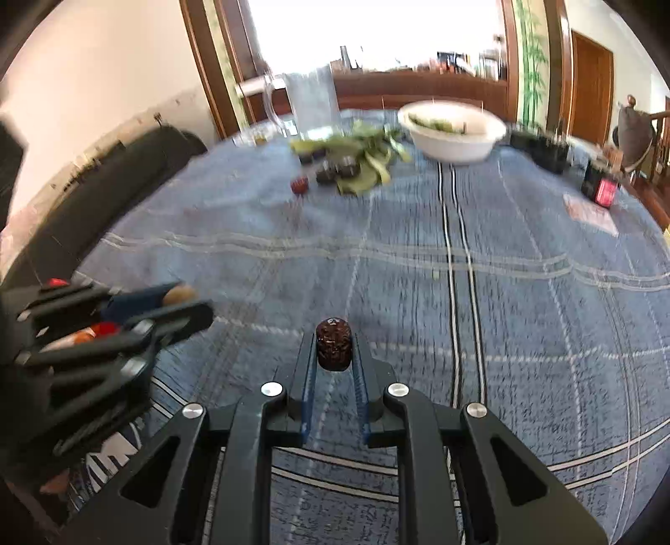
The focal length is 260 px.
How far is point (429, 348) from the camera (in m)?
0.14
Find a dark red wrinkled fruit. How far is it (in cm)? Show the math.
Position in the image: (333, 332)
Edge pixels: (333, 317), (333, 371)
Apparent size = 371 - 317 = 54 px
Actual size ~ 2.6 cm
Distance from the camera = focal length * actual size / apparent size = 260 * 2.6 / 54 = 12.5 cm
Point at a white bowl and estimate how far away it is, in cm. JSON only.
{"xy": [473, 146], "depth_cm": 24.4}
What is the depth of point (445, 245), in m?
0.19
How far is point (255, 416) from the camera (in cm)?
6.6
